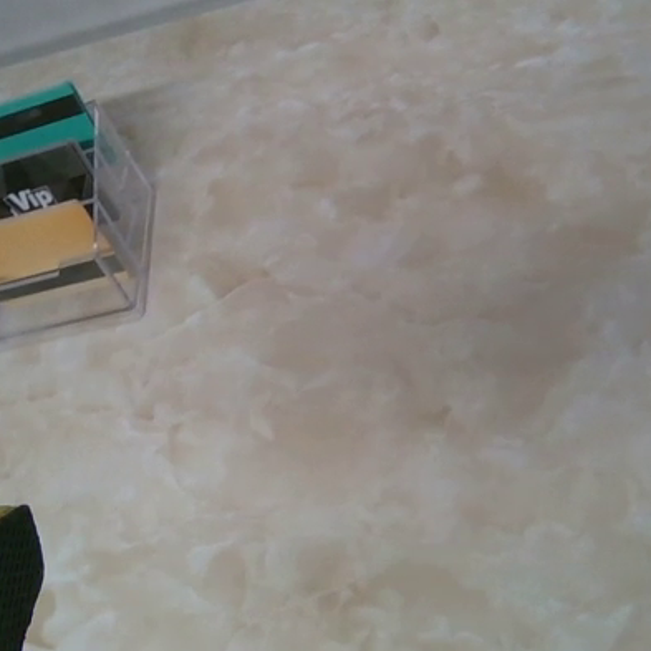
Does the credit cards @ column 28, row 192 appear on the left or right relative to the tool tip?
left

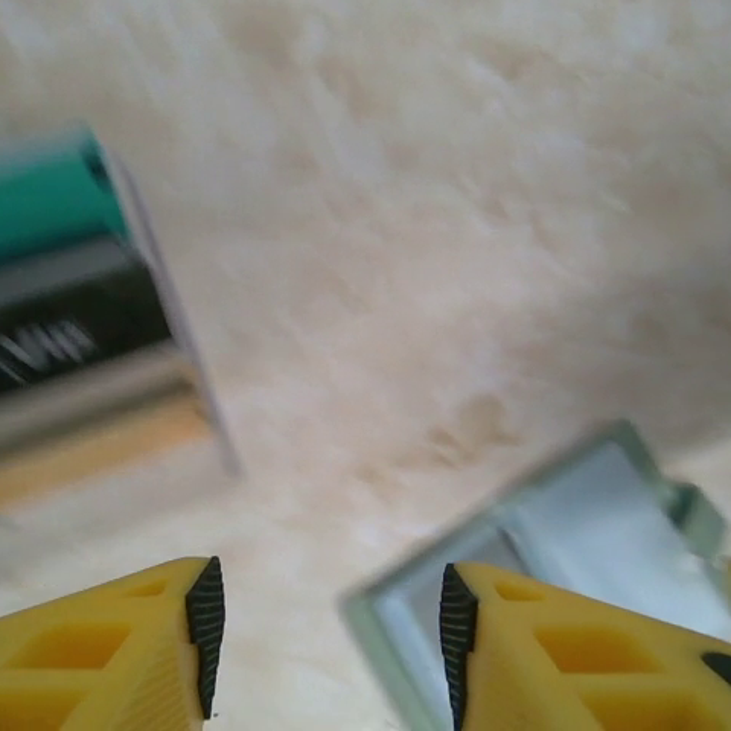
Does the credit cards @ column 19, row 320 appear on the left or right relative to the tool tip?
left

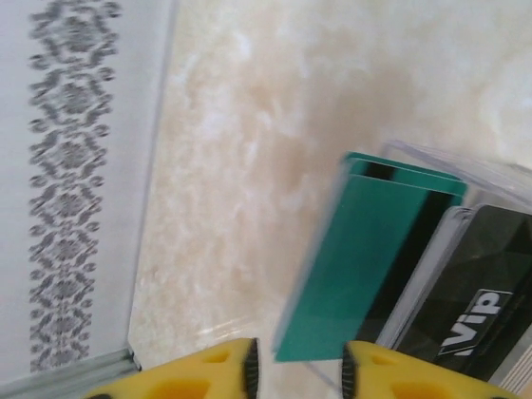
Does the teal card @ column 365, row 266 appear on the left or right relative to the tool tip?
right

